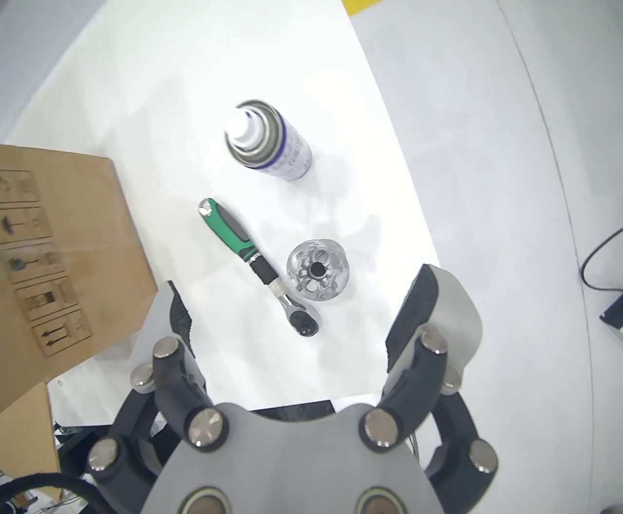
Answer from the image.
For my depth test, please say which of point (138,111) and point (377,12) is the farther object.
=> Point (377,12).
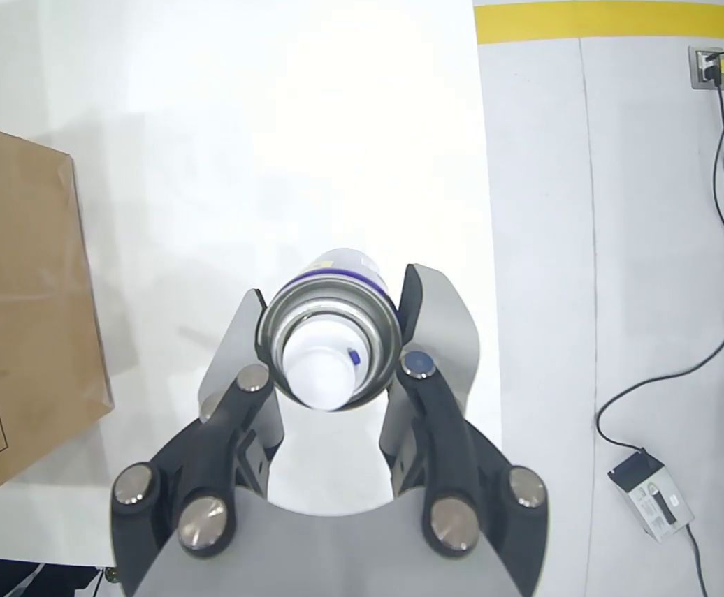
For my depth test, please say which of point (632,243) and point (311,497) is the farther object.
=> Point (632,243).
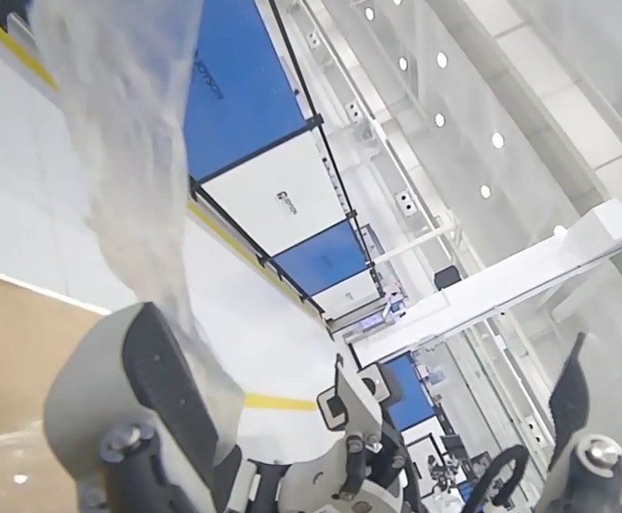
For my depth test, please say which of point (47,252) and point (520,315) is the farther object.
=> Point (520,315).
